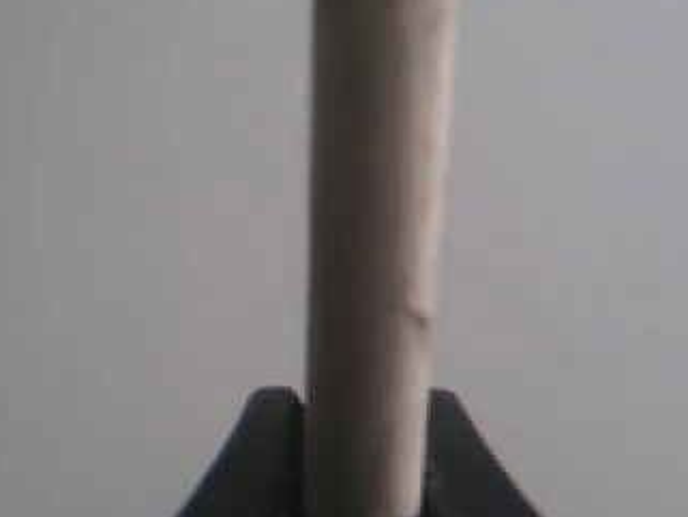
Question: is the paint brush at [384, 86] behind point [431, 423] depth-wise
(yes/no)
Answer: no

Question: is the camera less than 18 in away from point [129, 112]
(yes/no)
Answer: no

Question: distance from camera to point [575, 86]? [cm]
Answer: about 56.2 cm

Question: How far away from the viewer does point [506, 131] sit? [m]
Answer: about 0.574 m

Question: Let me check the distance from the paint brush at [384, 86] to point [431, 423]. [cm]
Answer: about 4.4 cm

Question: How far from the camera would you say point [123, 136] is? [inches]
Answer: about 24.6 in

